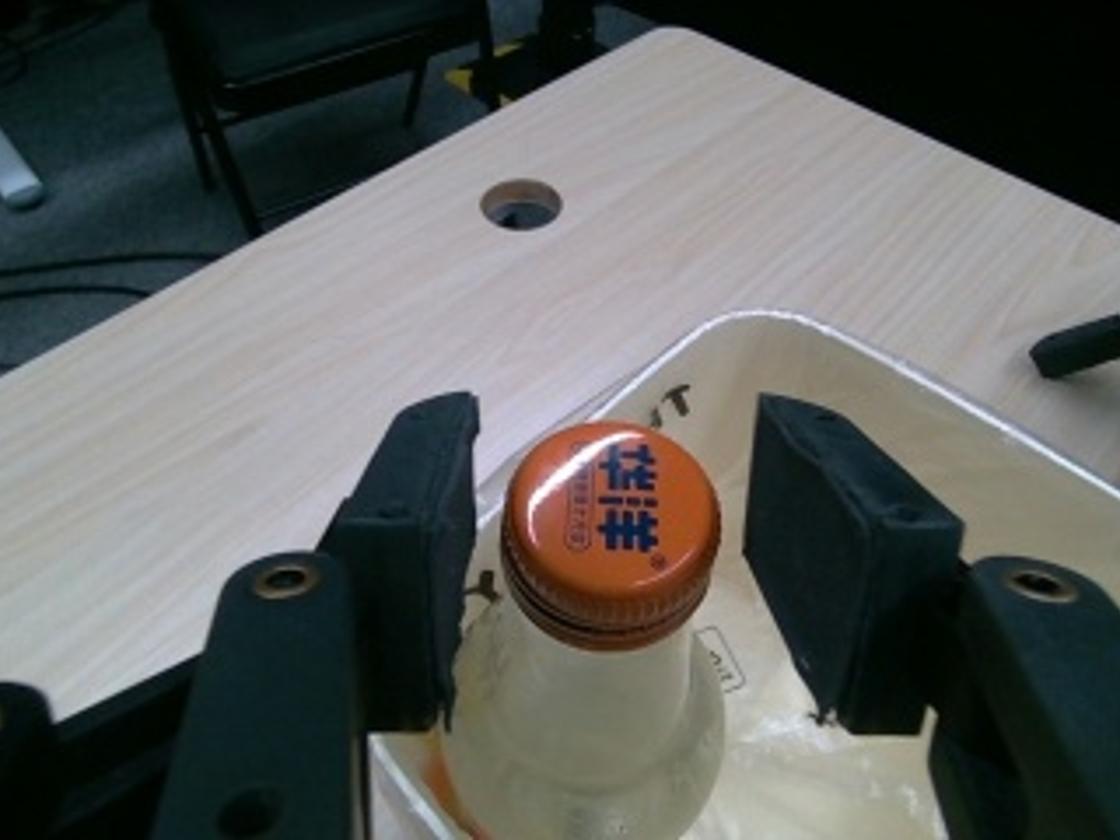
Operator: Pushing it toward the image centre, which direction does the white container at (775,358) go: left or right?
A) left
B) right
Robot: A)
Operator: Which object has less sideways clearance from the picture's right border, the orange cap at (607,505) or the long white tube at (15,183)?
A) the orange cap
B) the long white tube
Robot: A)
Operator: If the wrist rolled 180 degrees so the camera is upside down, would the orange cap at (607,505) show up to the right or left of the long white tube at (15,183)?
A) right
B) left
Robot: B)
